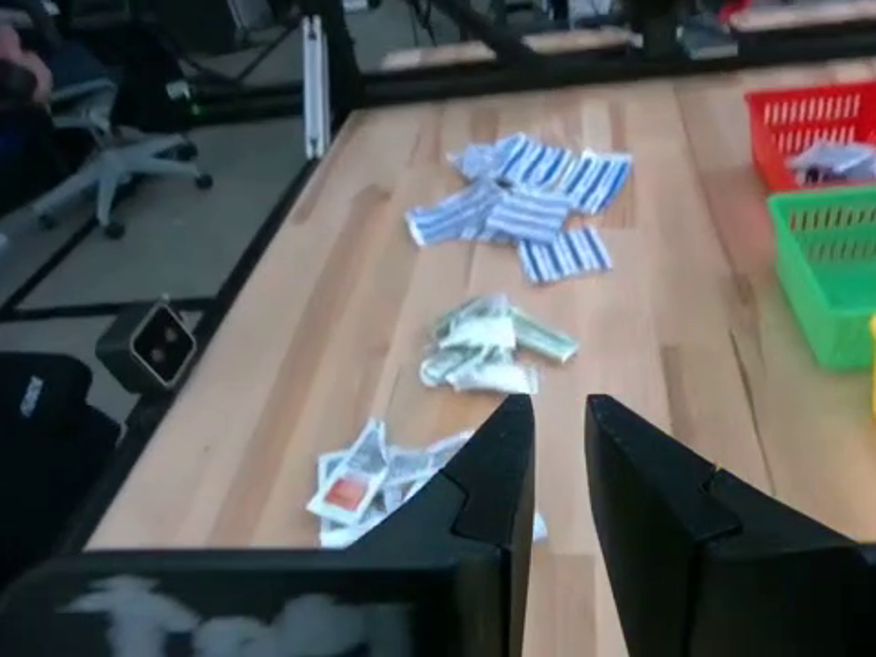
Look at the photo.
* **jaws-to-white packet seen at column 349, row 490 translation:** Left by 100 mm, down by 139 mm and forward by 169 mm
